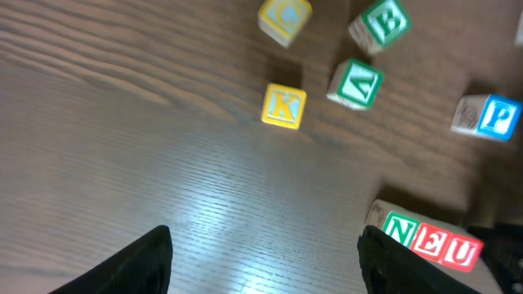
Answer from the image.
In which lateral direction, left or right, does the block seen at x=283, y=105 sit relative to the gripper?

Right

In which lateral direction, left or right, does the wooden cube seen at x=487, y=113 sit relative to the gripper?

Right

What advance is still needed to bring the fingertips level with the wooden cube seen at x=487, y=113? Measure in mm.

Approx. 132 millimeters

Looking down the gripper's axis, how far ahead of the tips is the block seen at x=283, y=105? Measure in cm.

Approx. 13 centimeters

